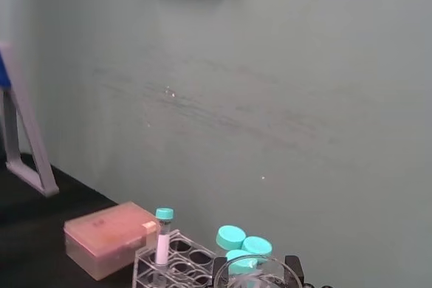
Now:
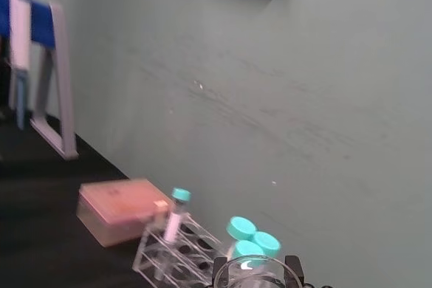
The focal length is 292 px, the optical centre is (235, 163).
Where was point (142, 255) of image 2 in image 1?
[137, 283]
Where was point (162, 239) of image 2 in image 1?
[153, 263]
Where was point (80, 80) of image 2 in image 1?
[52, 109]
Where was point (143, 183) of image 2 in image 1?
[129, 207]
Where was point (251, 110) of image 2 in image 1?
[226, 110]
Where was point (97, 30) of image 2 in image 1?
[59, 56]
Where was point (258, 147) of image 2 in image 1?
[240, 145]
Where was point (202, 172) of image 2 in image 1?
[190, 180]
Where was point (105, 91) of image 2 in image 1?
[79, 116]
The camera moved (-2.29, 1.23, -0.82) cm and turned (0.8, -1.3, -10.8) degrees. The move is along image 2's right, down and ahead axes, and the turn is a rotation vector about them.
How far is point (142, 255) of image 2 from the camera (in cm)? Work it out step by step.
In image 1: (137, 283)
Lens distortion: small
Corrected for the turn = (137, 283) rotated by (-0.8, 1.3, 10.8) degrees = (123, 267)
Disparity in x = 123 - 142 = -19 px
Pixels from centre = 123 - 235 = -112 px
Depth = (focal length × move right - pixels from centre × move ahead) / disparity = (292 × (-2.29) - (-112) × (-0.82)) / (-19) = (-668.68 - 91.84) / (-19) = -760.52 / (-19) = 40.0 cm
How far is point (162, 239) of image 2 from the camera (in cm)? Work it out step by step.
In image 1: (153, 263)
Lens distortion: small
Corrected for the turn = (153, 263) rotated by (-0.8, 1.3, 10.8) degrees = (142, 250)
Disparity in x = 142 - 162 = -20 px
Pixels from centre = 142 - 235 = -93 px
Depth = (focal length × move right - pixels from centre × move ahead) / disparity = (292 × (-2.29) - (-93) × (-0.82)) / (-20) = (-668.68 - 76.26) / (-20) = -744.94 / (-20) = 37.2 cm
